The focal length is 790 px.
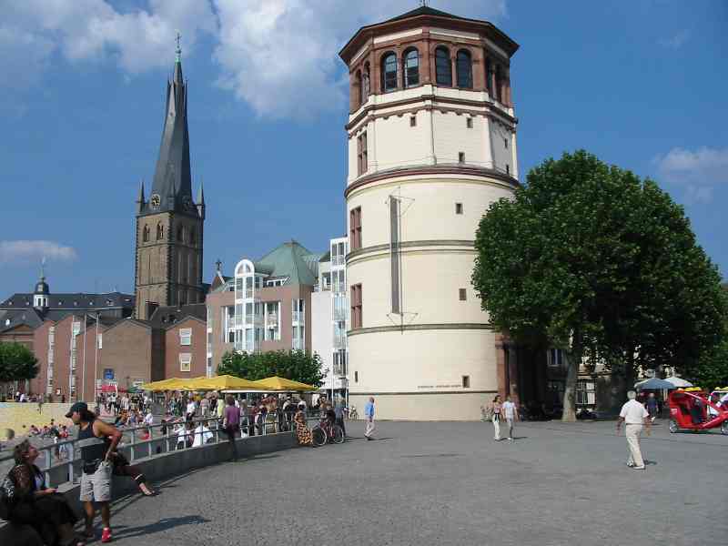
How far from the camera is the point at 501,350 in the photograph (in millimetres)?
44344

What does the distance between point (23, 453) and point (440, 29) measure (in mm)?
40965

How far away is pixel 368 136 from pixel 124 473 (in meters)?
36.6

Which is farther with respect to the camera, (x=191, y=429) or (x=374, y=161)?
(x=374, y=161)

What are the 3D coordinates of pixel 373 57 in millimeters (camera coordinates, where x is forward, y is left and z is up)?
(47344, -572, 12876)

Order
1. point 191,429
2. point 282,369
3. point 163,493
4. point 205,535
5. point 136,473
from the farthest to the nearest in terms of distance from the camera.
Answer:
1. point 282,369
2. point 191,429
3. point 163,493
4. point 136,473
5. point 205,535

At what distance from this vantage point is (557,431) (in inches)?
1291

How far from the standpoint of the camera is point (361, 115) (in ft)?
159

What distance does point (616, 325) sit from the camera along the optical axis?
38.6 m

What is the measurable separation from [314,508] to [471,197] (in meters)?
33.5

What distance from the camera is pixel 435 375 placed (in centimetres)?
4325

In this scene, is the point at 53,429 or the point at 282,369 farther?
the point at 282,369

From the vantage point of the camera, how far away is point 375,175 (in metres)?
46.1

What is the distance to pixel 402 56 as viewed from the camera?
4675cm

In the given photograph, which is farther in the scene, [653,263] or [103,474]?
[653,263]

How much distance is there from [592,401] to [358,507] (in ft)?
186

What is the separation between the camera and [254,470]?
2011 centimetres

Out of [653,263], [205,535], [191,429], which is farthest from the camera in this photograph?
[653,263]

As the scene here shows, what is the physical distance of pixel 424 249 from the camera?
44.2 m

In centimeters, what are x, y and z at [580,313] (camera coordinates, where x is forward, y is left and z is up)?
(3722, -1016, -190)

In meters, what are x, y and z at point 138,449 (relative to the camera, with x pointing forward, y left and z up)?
(30.58, 8.70, -6.84)

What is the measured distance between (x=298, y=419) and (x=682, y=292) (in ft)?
65.8

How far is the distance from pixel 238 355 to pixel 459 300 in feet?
121
